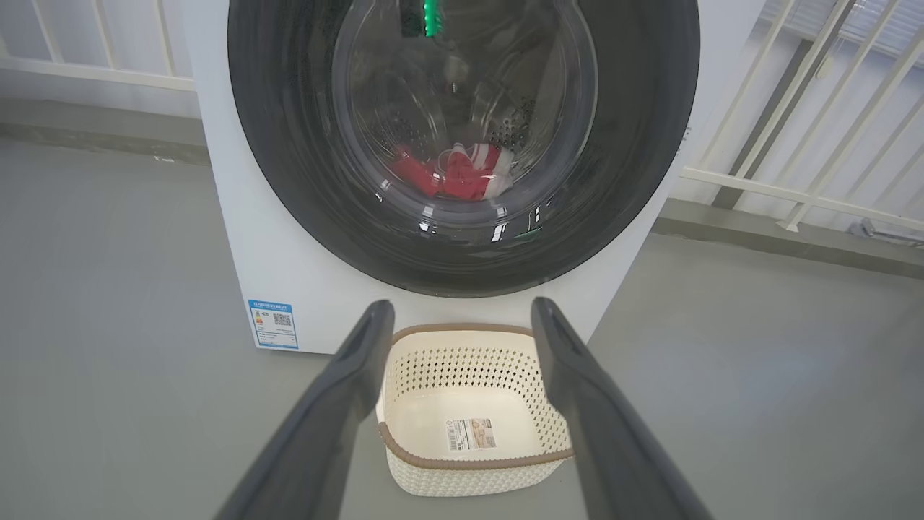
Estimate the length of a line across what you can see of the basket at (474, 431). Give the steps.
Real size ≈ 23.6 cm
Edge pixels: (453, 325), (486, 493)
Size in pixels = √((486 − 453)² + (493 − 325)²) = 171 px
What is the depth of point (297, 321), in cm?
58.3
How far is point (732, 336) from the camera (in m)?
0.865
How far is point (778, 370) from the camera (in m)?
0.790
